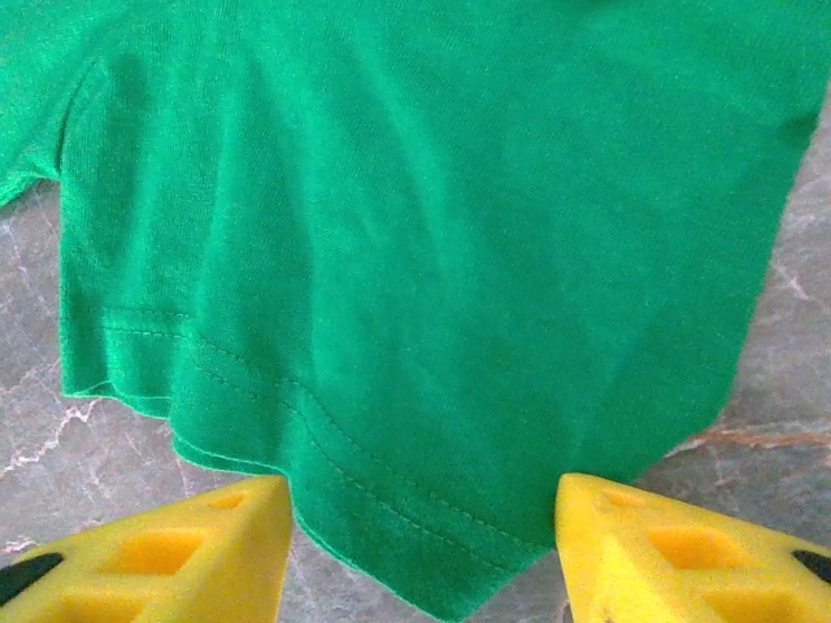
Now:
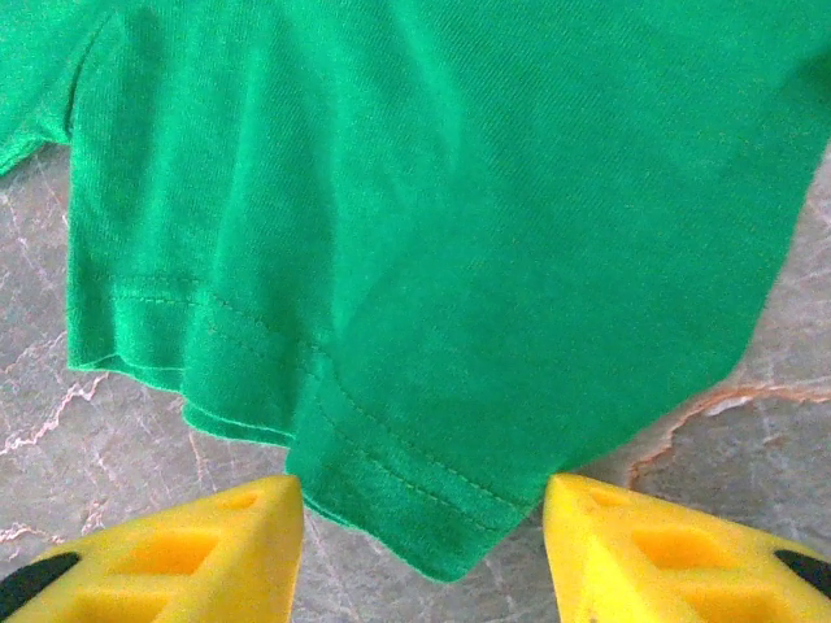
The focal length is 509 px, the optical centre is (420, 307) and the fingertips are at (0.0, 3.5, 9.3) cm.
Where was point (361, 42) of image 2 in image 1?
[330, 85]
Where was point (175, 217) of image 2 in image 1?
[160, 253]
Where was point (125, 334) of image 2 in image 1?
[115, 364]
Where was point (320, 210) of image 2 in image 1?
[297, 250]
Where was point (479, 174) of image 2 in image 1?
[452, 217]
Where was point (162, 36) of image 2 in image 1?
[144, 80]
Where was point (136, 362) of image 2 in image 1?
[126, 391]
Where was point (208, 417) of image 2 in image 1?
[194, 450]
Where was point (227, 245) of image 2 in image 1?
[208, 285]
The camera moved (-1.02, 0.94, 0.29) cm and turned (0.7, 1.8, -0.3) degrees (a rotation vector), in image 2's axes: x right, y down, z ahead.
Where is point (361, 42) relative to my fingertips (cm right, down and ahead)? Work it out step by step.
Same point in image 1: (330, 85)
Lens distortion: small
Corrected for the turn = (330, 85) rotated by (-0.7, -1.8, 0.3) degrees = (315, 91)
Parallax in y = 91 − 42 = 49 px
Pixels from centre = 91 − 307 = -216 px
Depth = (focal length × move down − pixels from centre × move ahead) ÷ parallax = (509 × 0.94 − (-216) × 0.29) ÷ 49 = (478.46 − (-62.64)) ÷ 49 = 541.1 ÷ 49 = 11.0 cm
Right of the camera = (x − centre x) × depth ÷ focal length = (361 − 420) × 11.0 ÷ 509 = -1.3 cm
Down from the camera = (y − centre y) × depth ÷ focal length = (42 − 307) × 11.0 ÷ 509 = -5.7 cm
Offset = (right, down, depth) − fingertips = (-1.3, -5.7, 11.0) − (0.0, 3.5, 9.3) = (-1.3, -9.2, 1.7) cm
Between the fingers? no
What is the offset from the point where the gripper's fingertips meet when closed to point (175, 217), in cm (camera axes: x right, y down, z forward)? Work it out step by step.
Same point in image 1: (160, 253)
Lens distortion: small
Corrected for the turn = (160, 253) rotated by (-0.7, -1.8, 0.3) degrees = (140, 257)
Parallax in y = 257 − 217 = 40 px
Pixels from centre = 257 − 307 = -50 px
Depth = (focal length × move down − pixels from centre × move ahead) ÷ parallax = (509 × 0.94 − (-50) × 0.29) ÷ 40 = (478.46 − (-14.5)) ÷ 40 = 492.96 ÷ 40 = 12.3 cm
Right of the camera = (x − centre x) × depth ÷ focal length = (175 − 420) × 12.3 ÷ 509 = -5.9 cm
Down from the camera = (y − centre y) × depth ÷ focal length = (217 − 307) × 12.3 ÷ 509 = -2.2 cm
Offset = (right, down, depth) − fingertips = (-5.9, -2.2, 12.3) − (0.0, 3.5, 9.3) = (-5.9, -5.7, 3.0) cm
Between the fingers? no
